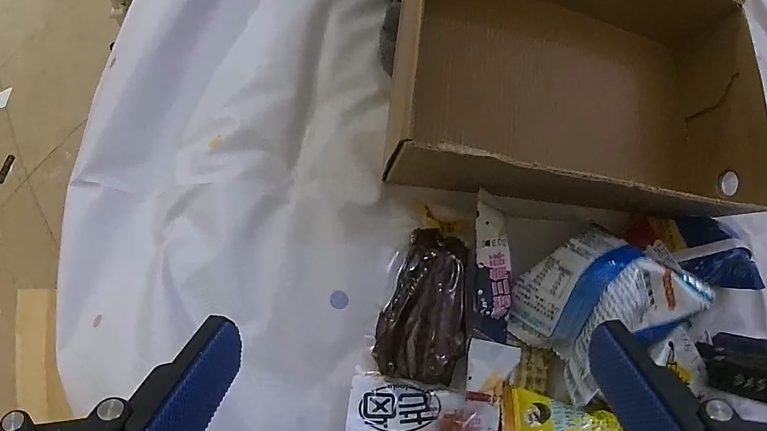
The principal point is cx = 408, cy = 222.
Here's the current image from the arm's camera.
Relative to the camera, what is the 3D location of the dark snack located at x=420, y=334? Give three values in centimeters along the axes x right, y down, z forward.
(0.4, 7.2, 21.9)
